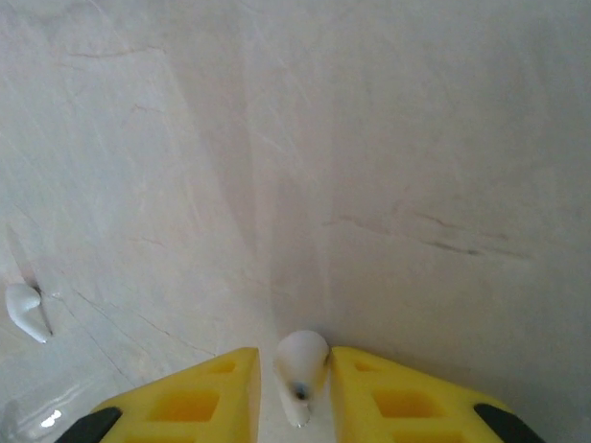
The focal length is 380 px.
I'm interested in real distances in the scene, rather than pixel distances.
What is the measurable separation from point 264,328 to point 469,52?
81 millimetres

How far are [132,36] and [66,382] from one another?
0.606ft

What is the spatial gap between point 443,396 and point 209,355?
0.079 meters

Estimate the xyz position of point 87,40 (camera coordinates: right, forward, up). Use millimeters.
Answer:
(-62, 110, 54)

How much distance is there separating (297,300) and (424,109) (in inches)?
2.11

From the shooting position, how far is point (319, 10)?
7.2 centimetres

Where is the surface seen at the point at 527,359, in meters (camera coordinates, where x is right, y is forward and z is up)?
(0.043, 0.070, -0.026)

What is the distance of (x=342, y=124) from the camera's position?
7.6 centimetres

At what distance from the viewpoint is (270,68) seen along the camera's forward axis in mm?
81

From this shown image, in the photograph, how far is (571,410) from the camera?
0.224 feet

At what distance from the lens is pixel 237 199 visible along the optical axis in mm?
97

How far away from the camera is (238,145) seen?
92 mm

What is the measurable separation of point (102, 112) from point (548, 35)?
0.115 m

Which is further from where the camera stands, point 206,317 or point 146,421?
point 206,317

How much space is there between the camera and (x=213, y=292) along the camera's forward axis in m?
0.112

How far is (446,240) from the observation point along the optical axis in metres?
0.072

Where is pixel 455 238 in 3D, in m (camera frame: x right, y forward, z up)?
(0.030, 0.071, -0.003)

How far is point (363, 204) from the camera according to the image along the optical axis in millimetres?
79

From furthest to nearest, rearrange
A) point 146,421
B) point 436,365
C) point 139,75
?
point 139,75 > point 436,365 > point 146,421

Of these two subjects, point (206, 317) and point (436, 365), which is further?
point (206, 317)

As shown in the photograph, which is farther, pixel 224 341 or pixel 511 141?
pixel 224 341

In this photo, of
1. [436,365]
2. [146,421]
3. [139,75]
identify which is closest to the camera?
[146,421]

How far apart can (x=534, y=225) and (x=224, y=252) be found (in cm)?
7.3
